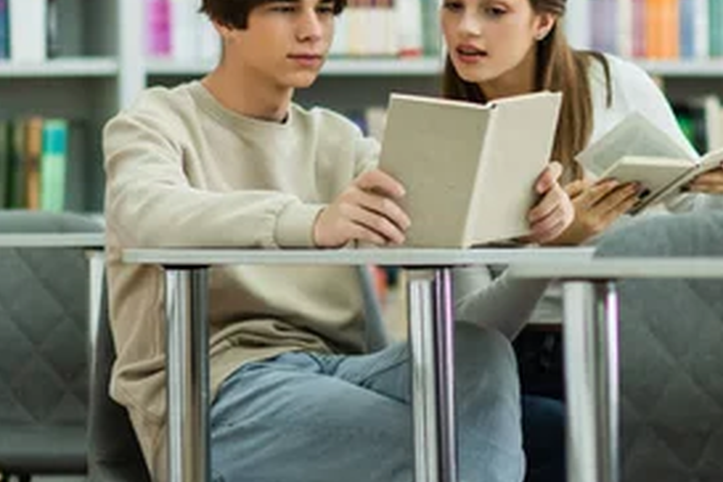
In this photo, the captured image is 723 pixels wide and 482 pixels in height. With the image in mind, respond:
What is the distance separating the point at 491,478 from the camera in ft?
17.4

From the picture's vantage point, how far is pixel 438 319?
16.6 feet

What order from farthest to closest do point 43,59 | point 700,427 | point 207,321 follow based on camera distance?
point 43,59 → point 207,321 → point 700,427

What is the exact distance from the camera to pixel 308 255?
197 inches

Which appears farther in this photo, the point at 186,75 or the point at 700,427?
the point at 186,75

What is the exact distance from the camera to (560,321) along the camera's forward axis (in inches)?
231

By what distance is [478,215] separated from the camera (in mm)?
5143

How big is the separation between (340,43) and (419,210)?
4.75 meters

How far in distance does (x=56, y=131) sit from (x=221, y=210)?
4335mm

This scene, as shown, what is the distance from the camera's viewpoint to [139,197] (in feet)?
18.2

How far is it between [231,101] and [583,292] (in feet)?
6.24

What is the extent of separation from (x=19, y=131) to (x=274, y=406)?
433 centimetres

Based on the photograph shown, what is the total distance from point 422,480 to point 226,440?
1.55 feet

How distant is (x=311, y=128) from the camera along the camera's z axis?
6.11 meters

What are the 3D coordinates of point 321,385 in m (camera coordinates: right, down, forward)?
(-0.05, 0.18, 5.42)

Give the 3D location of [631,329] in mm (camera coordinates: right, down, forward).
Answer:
(286, 94, 4504)

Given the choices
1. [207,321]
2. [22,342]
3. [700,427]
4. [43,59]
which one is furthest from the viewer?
[43,59]

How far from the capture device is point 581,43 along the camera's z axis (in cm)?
1000

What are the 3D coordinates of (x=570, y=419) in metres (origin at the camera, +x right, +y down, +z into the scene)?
(0.20, 0.17, 4.15)

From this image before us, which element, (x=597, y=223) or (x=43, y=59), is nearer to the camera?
(x=597, y=223)

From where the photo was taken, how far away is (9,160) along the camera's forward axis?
970 centimetres

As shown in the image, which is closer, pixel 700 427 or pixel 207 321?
pixel 700 427

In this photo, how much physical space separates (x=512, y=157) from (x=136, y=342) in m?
0.73
